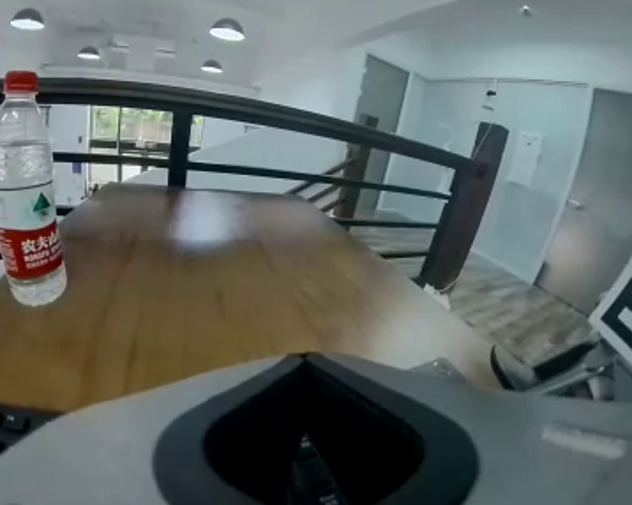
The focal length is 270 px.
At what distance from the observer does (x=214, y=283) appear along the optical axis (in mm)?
327

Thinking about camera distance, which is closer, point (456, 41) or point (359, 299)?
point (359, 299)

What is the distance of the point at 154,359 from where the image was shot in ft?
0.66

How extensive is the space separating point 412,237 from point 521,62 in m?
2.71

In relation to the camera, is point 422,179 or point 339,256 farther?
point 422,179

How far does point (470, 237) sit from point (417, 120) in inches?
123.48

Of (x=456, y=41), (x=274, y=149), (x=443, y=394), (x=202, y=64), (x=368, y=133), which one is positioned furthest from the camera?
(x=202, y=64)

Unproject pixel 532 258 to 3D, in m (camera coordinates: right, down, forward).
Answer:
(2.631, 0.118, 2.801)

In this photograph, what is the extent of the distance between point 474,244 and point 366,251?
360.1 centimetres

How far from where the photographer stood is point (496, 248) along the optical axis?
3.19 meters

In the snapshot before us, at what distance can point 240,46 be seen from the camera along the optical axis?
14.229 feet

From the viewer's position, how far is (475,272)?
2.78 metres

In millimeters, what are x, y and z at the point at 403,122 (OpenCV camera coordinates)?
(1409, -2027, 3842)

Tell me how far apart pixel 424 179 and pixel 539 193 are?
1560 mm

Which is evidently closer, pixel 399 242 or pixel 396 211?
pixel 399 242

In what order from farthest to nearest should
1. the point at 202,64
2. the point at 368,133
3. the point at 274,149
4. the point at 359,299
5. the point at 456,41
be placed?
the point at 202,64
the point at 456,41
the point at 274,149
the point at 368,133
the point at 359,299

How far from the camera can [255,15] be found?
11.985 ft

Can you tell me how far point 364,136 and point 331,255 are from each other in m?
0.69

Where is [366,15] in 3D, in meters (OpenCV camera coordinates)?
(0.560, -2.398, 2.108)

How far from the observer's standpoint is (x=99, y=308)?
0.23 m

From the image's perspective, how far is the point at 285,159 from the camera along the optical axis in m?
2.32

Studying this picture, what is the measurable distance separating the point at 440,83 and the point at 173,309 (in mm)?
4728

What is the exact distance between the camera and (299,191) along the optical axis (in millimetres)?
2534
